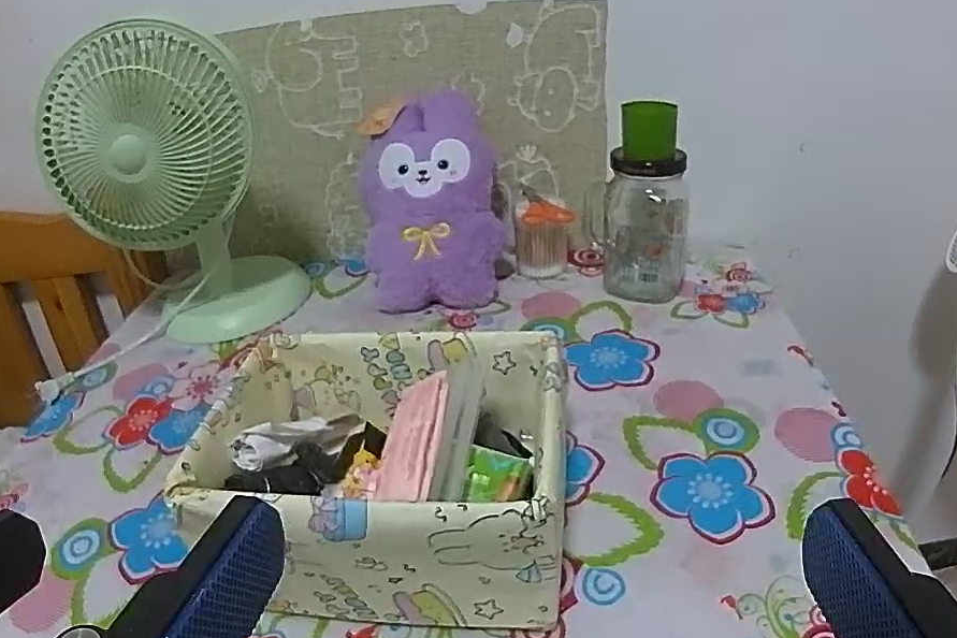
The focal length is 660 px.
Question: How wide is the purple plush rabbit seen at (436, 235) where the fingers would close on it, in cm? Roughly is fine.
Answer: 12

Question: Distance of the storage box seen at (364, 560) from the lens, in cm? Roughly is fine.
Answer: 29

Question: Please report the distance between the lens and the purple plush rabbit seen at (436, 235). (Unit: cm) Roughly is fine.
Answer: 61

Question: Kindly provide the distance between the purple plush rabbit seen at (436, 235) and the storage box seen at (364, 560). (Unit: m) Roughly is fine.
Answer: 0.37

